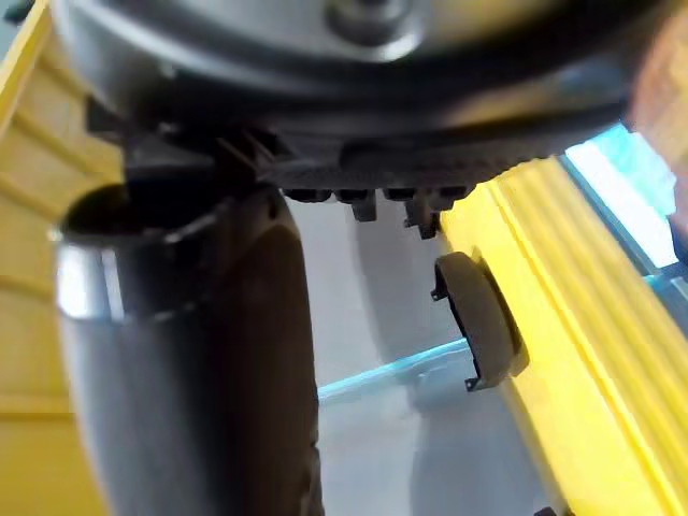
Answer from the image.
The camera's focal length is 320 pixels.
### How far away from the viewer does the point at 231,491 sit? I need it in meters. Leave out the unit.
0.056

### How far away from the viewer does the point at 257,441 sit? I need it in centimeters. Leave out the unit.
5.9

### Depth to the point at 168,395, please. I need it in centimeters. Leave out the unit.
4.8

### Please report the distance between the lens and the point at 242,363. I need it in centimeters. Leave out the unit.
5.4

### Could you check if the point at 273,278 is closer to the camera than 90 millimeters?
Yes

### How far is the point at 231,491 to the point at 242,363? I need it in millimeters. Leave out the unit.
22

